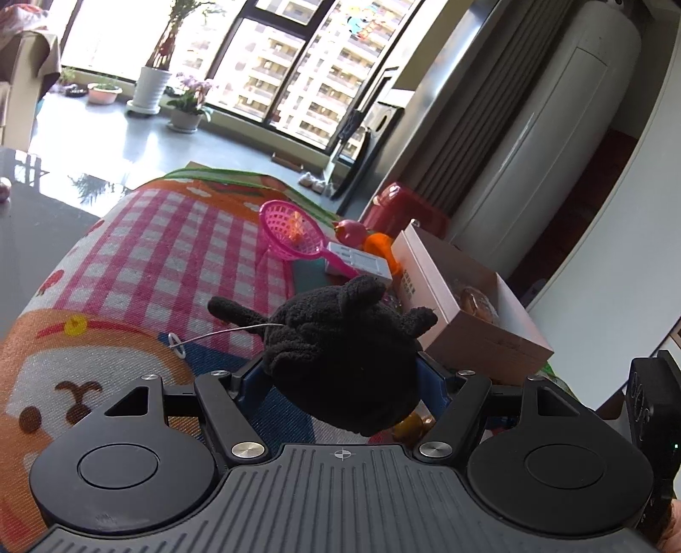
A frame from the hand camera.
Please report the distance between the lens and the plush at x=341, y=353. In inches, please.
~4.5 inches.
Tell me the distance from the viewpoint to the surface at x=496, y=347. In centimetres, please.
~31.7 centimetres.
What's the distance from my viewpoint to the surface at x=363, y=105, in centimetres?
~243.9 centimetres.
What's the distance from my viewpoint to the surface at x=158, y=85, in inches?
~76.1 inches.
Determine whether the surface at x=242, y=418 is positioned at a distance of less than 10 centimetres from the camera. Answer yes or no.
Yes.
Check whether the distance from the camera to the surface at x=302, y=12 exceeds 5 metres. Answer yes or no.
No.
